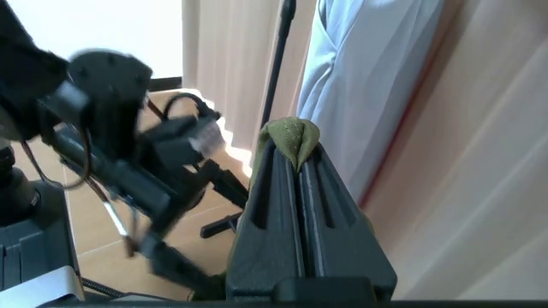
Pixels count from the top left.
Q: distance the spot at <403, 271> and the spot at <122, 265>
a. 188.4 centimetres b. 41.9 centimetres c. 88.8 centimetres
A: c
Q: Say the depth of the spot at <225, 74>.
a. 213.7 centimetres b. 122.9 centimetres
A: b
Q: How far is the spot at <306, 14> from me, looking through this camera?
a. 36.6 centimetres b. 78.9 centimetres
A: b
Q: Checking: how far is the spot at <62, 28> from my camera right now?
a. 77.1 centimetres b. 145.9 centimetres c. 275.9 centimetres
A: b
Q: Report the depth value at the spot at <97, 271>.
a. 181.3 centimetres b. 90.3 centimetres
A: b
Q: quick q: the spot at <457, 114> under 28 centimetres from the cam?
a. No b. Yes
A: a
